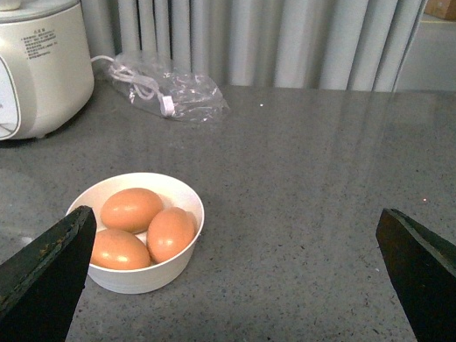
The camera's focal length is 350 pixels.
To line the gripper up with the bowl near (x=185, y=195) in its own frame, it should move 24 millimetres left and 144 millimetres down.
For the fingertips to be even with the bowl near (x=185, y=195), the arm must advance 186 millimetres.
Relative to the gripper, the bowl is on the left.
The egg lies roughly 229 millimetres from the fingertips.
